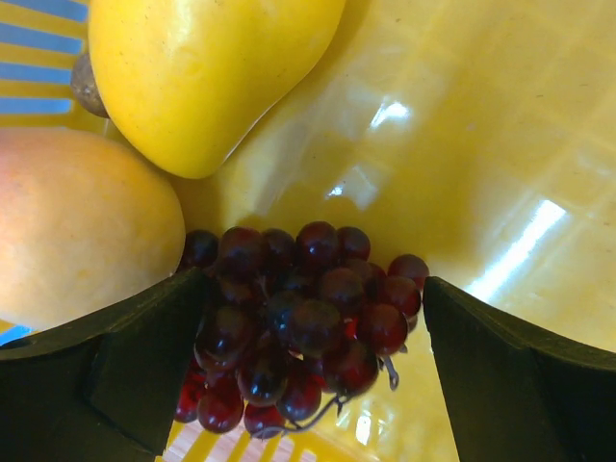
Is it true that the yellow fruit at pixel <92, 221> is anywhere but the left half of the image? No.
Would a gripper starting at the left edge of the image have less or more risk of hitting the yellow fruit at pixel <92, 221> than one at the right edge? More.
